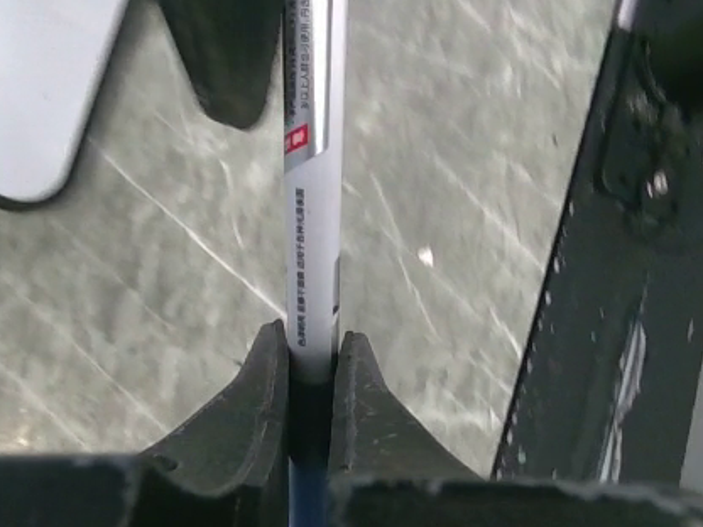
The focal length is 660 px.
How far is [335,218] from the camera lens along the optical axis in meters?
0.116

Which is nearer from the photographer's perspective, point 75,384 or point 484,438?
point 75,384

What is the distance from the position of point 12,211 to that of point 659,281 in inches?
14.31

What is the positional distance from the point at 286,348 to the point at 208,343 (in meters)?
0.205

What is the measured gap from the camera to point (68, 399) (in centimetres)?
30.2

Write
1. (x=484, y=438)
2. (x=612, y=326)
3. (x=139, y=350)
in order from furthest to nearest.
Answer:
(x=612, y=326), (x=484, y=438), (x=139, y=350)

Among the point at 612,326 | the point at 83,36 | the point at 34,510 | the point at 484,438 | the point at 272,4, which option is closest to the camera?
the point at 34,510

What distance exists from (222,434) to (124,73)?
0.948 feet

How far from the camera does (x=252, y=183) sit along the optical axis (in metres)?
0.344

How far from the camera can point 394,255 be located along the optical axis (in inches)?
14.20

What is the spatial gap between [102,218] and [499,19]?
26.2 centimetres

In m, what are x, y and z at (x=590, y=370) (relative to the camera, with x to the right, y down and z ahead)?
(0.138, 0.062, 0.381)

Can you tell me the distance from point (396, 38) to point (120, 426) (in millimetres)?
257

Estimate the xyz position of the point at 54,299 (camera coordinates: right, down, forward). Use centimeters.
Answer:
(-13.8, 1.7, 30.7)

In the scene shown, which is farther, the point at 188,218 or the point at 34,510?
the point at 188,218

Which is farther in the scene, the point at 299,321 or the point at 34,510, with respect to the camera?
the point at 299,321

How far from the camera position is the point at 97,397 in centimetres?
30.5

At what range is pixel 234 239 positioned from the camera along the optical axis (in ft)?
1.102

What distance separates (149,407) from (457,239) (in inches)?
7.32

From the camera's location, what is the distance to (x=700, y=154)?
16.63 inches

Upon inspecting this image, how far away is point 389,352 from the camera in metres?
0.351

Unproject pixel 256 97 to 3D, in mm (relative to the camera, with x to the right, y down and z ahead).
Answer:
(-16, -29, 114)

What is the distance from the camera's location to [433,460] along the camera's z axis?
8.0cm
